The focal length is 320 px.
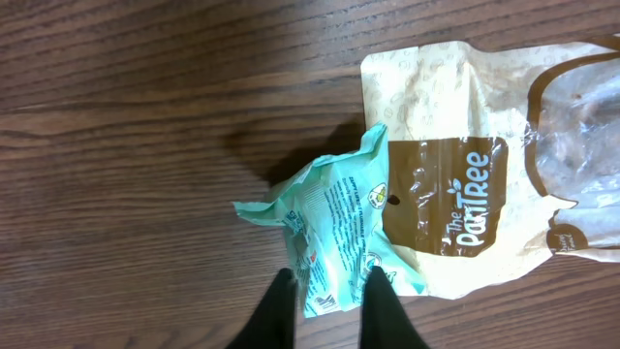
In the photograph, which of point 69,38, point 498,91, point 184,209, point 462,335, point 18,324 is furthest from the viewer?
point 462,335

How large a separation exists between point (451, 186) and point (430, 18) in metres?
0.082

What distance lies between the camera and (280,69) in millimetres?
151

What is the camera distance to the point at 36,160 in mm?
162

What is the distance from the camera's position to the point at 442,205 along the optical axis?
0.549 ft

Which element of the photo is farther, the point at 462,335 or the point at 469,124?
the point at 462,335

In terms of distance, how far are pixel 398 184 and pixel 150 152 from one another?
13.2 centimetres

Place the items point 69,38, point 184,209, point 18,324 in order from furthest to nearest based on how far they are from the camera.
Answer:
point 18,324 → point 184,209 → point 69,38

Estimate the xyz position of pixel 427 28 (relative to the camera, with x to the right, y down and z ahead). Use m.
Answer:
(0.055, -0.069, 0.147)

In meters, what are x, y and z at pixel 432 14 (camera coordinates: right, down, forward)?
(0.056, -0.075, 0.145)

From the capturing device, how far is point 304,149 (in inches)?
6.69

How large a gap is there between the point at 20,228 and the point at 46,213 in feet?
0.064

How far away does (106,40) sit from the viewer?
0.140 m

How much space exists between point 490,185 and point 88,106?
20.5 centimetres

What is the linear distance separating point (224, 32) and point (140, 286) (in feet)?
0.547

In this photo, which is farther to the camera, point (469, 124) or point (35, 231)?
point (35, 231)

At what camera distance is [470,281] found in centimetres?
19.4

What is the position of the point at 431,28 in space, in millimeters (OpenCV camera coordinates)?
(57, -69, 148)

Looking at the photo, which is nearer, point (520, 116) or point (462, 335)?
point (520, 116)

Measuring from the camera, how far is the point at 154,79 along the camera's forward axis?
14.8cm

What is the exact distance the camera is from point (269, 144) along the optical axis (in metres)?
0.167

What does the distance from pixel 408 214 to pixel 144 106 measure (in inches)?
5.81

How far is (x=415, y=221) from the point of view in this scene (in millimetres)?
174
